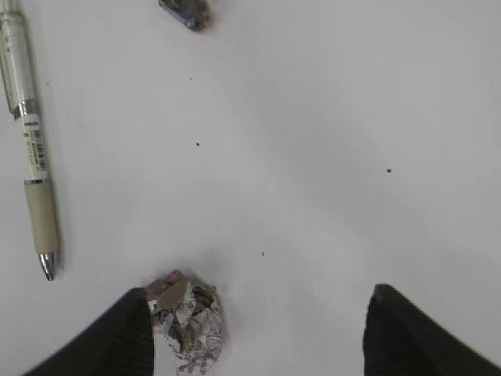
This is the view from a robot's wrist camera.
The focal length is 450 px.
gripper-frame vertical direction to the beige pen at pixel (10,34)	up
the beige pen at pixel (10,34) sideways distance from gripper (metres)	left 0.12
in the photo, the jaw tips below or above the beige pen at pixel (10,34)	below
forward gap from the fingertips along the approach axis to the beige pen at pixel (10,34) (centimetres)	15
